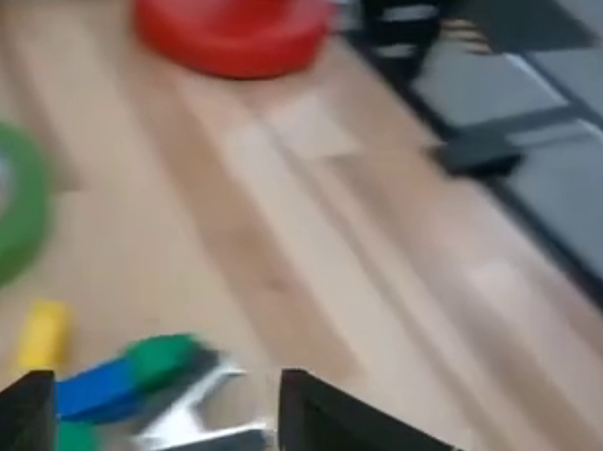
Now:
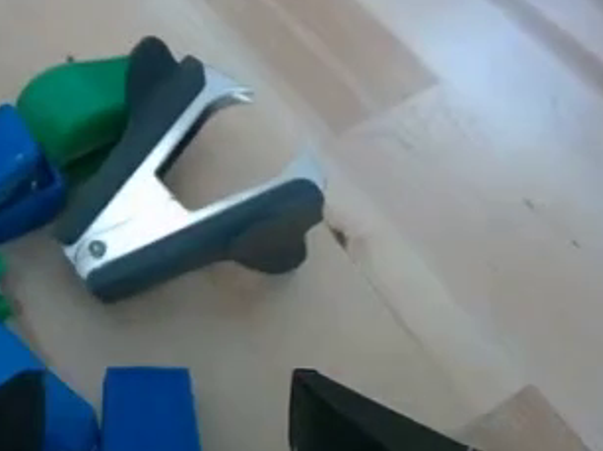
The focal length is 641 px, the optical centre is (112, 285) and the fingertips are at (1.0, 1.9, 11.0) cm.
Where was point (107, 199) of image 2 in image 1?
[162, 415]
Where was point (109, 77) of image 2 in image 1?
[177, 348]
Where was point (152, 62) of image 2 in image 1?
[199, 350]
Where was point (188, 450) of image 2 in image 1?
out of view
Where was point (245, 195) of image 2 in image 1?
[231, 431]
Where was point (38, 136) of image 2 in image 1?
[133, 379]
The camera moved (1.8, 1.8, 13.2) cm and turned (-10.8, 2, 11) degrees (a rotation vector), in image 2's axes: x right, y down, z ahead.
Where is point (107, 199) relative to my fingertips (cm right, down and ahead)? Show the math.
Match in image 1: (162, 415)
Lens distortion: small
With the camera's turn undone = (162, 415) rotated by (10.8, -2, -11) degrees = (151, 283)
Shift in y = 283 − 199 = 84 px
Pixels from centre = 283 − 285 = -2 px
Depth = (focal length × move down − pixels from centre × move ahead) ÷ shift = (641 × 1.8 − (-2) × 13.2) ÷ 84 = (1153.8 − (-26.4)) ÷ 84 = 1180.2 ÷ 84 = 14.1 cm
Right of the camera = (x − centre x) × depth ÷ focal length = (107 − 112) × 14.1 ÷ 641 = -0.1 cm
Down from the camera = (y − centre y) × depth ÷ focal length = (199 − 285) × 14.1 ÷ 641 = -1.9 cm
Offset = (right, down, depth) − fingertips = (-0.1, -1.9, 14.1) − (1.0, 1.9, 11.0) = (-1.1, -3.8, 3.1) cm
Between the fingers? no
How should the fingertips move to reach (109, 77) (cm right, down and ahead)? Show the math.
Match in image 1: (177, 348)
Lens distortion: small
With the camera's turn undone = (177, 348) rotated by (10.8, -2, -11) degrees = (154, 216)
Shift in y = 216 − 77 = 139 px
Pixels from centre = 216 − 285 = -69 px
Depth = (focal length × move down − pixels from centre × move ahead) ÷ shift = (641 × 1.8 − (-69) × 13.2) ÷ 139 = (1153.8 − (-910.8)) ÷ 139 = 2064.6 ÷ 139 = 14.9 cm
Right of the camera = (x − centre x) × depth ÷ focal length = (109 − 112) × 14.9 ÷ 641 = -0.1 cm
Down from the camera = (y − centre y) × depth ÷ focal length = (77 − 285) × 14.9 ÷ 641 = -4.8 cm
Offset = (right, down, depth) − fingertips = (-0.1, -4.8, 14.9) − (1.0, 1.9, 11.0) = (-1.1, -6.7, 3.9) cm
Between the fingers? no
